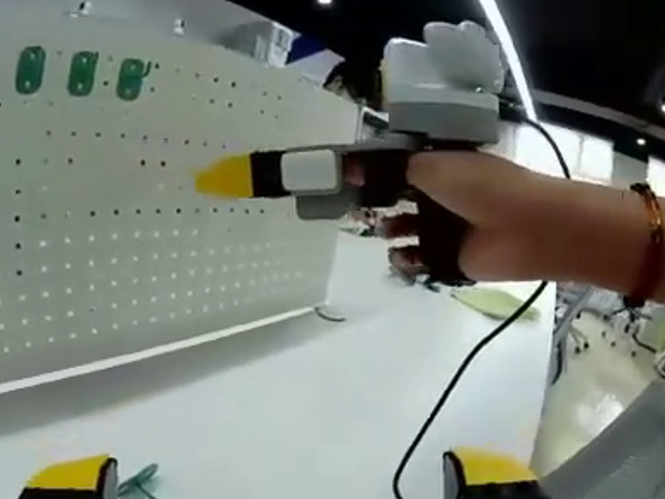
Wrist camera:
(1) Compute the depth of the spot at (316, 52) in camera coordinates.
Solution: 391.7 cm.
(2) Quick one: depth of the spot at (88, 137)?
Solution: 27.3 cm.
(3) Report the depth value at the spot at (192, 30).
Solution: 260.5 cm.
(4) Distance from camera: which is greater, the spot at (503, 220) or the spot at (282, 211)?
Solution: The spot at (282, 211).
